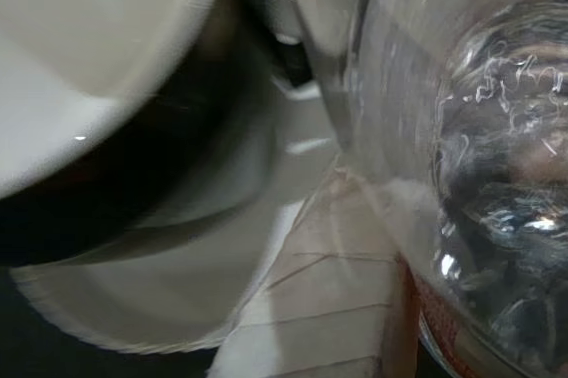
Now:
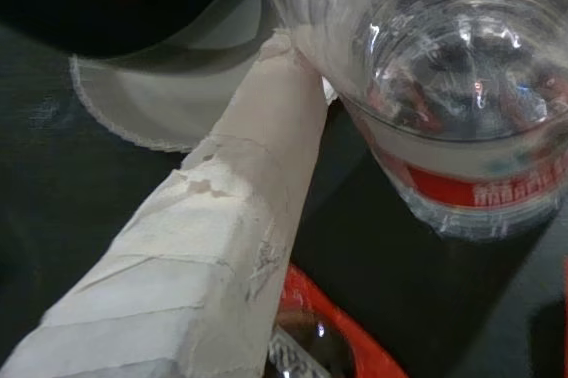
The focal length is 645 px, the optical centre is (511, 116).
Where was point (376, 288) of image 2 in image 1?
out of view
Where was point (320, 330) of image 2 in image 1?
out of view
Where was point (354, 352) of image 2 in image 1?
out of view
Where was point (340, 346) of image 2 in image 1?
out of view
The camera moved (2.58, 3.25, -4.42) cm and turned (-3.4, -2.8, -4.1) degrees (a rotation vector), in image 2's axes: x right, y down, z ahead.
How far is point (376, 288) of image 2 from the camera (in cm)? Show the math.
Same point in image 1: out of view, so can't triangulate
Depth ≈ 21.3 cm
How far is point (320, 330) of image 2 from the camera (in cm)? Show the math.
Same point in image 1: out of view, so can't triangulate
Depth ≈ 20.5 cm
